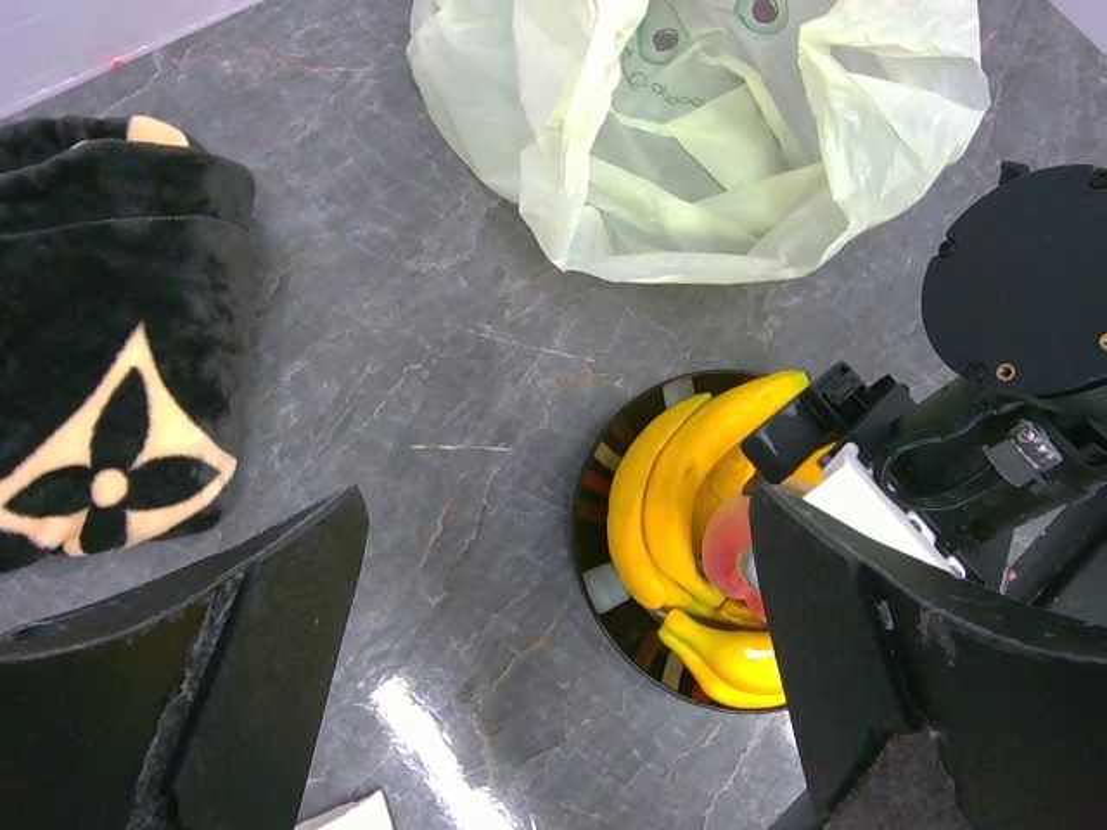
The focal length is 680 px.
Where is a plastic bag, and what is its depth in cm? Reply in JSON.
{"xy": [670, 139], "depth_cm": 54.6}
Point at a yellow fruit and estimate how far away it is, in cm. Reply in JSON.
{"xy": [654, 592], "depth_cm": 39.3}
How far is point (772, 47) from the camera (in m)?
0.566
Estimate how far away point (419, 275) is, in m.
0.489
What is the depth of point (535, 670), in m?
0.427
